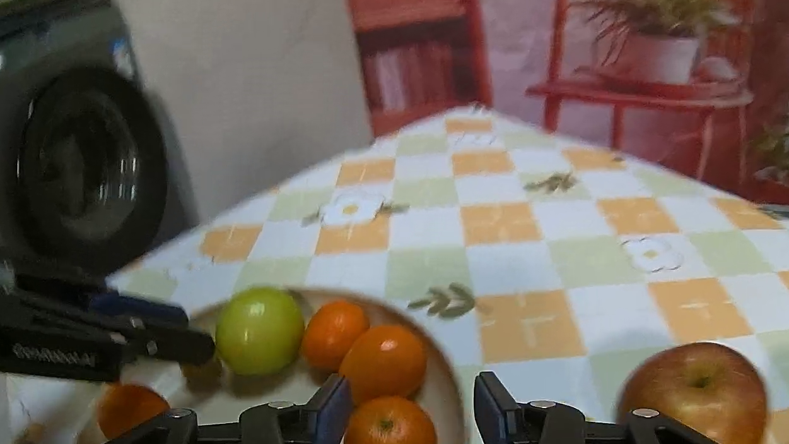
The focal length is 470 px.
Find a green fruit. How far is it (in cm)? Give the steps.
Position in the image: (260, 328)
Opposite edges: (259, 287), (259, 374)
Span in the image = 374 − 287 = 87 px
True span ≈ 4.5 cm
Depth = focal length × true span / span in the image = 470 × 4.5 / 87 = 24.3 cm
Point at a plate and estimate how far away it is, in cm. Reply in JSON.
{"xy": [218, 403], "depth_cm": 23.1}
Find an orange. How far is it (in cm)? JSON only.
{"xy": [390, 443], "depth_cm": 17.2}
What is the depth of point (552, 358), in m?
0.237
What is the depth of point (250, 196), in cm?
124.6
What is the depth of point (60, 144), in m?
0.856
